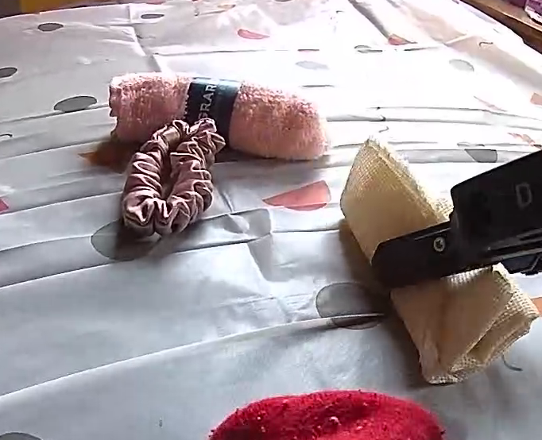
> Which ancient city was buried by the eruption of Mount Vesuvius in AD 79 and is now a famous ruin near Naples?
The city was Pompeii.
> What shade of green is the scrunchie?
It isn't green; it's dusty pink.
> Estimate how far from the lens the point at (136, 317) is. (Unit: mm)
170
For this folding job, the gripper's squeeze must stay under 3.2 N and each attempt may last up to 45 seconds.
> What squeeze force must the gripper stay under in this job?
3.2 N
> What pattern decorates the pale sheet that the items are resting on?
It has scattered grey dots and reddish rounded shapes on a pale background.
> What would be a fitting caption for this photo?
A black gripper reaches for a folded pale yellow cloth near a rolled pink towel, a scrunchie and a red fabric item.
